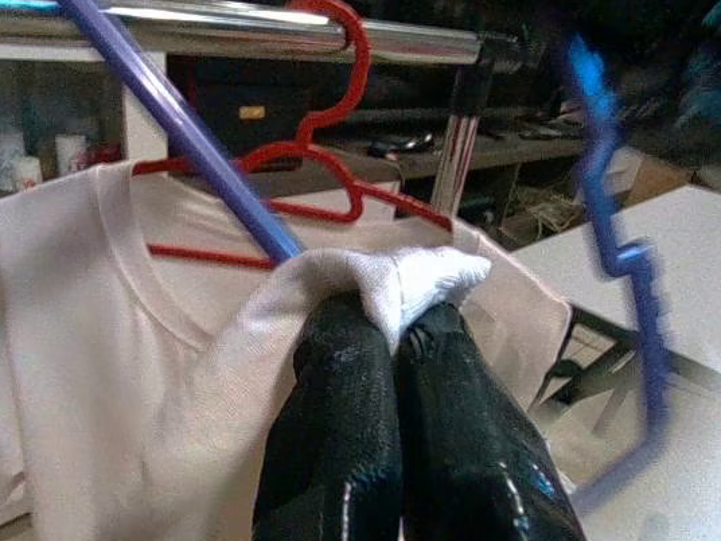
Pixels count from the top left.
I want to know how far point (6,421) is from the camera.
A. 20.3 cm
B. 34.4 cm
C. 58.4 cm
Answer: B. 34.4 cm
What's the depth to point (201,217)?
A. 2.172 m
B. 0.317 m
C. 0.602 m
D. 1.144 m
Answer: B. 0.317 m
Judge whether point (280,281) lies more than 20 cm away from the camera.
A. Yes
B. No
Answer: B. No
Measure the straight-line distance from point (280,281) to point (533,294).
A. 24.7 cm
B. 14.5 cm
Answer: A. 24.7 cm
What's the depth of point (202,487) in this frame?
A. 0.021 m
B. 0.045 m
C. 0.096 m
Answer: C. 0.096 m
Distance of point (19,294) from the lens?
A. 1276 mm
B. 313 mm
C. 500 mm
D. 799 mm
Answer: B. 313 mm
